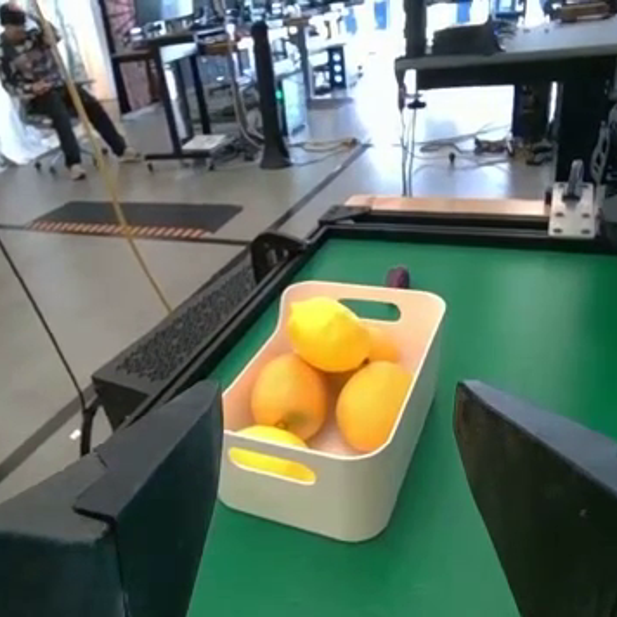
To aim straight at the yellow lemon at 253,460, how far up or down in the tool frame should the gripper travel? (Unit: centimeters) No need to be exact. Answer in JSON. Positive means up.
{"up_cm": -15}
tcp to the yellow lemon at 253,460 along the approach axis, how far
(Unit: centimeters) No need to be exact. Answer in JSON.
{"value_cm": 20}
Sideways, where's the yellow lemon at 253,460 compared to the fingertips? (Unit: centimeters) No need to be exact. Answer in JSON. Use signs: + is right.
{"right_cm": -3}
